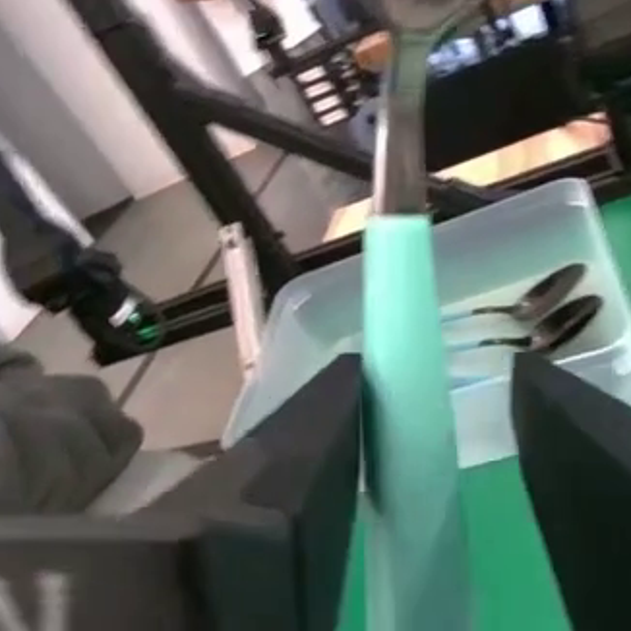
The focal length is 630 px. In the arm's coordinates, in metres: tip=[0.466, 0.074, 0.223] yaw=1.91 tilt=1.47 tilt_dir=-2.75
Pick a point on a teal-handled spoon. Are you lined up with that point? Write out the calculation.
Teal-handled spoon: at (405, 322)
Where the gripper would land, going straight down: (451, 383)
Gap right in the picture ≈ -0.001 m
Gap up in the picture ≈ -0.004 m
Picture right, in the arm's axes = (cos(yaw), sin(yaw)) = (cos(1.91), sin(1.91)) = (-0.333, 0.943)
Picture up, in the arm's axes = (-sin(yaw), cos(yaw)) = (-0.943, -0.333)
Move = gap right × picture right + gap up × picture up = -0.001 × (-0.333, 0.943) + (-0.004) × (-0.943, -0.333) = (0.004, 0.000) m
Goal = tip + move = (0.466, 0.074) + (0.004, 0.000) = (0.470, 0.074) m
Length of the move = √(0.004² + 0.000²) = 0.004 m
Lined up (within 0.02 m)? 0.004 < 0.02, so yes
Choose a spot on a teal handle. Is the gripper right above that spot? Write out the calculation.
Teal handle: at (411, 496)
Where the gripper would land, going straight down: (451, 383)
Gap right in the picture ≈ -0.009 m
Gap up in the picture ≈ -0.021 m
Picture right, in the arm's axes = (cos(yaw), sin(yaw)) = (cos(1.91), sin(1.91)) = (-0.333, 0.943)
Picture up, in the arm's axes = (-sin(yaw), cos(yaw)) = (-0.943, -0.333)
Move = gap right × picture right + gap up × picture up = -0.009 × (-0.333, 0.943) + (-0.021) × (-0.943, -0.333) = (0.023, -0.001) m
Goal = tip + move = (0.466, 0.074) + (0.023, -0.001) = (0.489, 0.073) m
Length of the move = √(0.023² + (-0.001)²) = 0.023 m
Lined up (within 0.02 m)? 0.023 ≥ 0.02, so no
